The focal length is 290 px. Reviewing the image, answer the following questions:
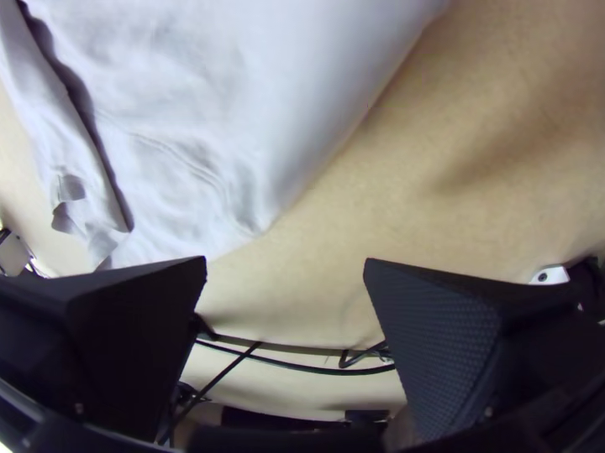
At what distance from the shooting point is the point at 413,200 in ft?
0.43

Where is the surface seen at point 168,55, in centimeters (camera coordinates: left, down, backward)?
(5.7, -7.2, -9.8)

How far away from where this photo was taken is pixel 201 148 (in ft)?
0.42

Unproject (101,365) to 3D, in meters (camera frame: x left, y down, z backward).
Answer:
(0.047, 0.035, -0.051)

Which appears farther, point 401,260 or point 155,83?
point 401,260

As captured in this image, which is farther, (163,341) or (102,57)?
(102,57)

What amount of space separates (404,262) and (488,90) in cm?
10.3

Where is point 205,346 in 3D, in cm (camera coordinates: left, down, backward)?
(10.2, 13.4, -28.3)

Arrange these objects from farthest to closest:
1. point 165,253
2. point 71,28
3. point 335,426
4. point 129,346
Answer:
1. point 335,426
2. point 165,253
3. point 71,28
4. point 129,346

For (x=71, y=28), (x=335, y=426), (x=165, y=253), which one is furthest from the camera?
(x=335, y=426)

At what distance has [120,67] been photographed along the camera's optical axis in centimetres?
10.3

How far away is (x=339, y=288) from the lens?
0.18 m

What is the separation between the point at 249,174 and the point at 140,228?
0.10m

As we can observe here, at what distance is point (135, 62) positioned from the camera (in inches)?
3.97

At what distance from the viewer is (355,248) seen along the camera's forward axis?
0.517ft

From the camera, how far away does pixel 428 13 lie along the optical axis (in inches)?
2.93

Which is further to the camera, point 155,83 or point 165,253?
point 165,253

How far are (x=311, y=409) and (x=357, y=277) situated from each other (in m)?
0.42

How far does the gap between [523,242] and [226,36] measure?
0.622 feet

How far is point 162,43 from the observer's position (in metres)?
0.09

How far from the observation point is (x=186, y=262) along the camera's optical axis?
95 millimetres

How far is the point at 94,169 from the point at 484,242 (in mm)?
239

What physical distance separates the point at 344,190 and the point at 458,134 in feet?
0.19
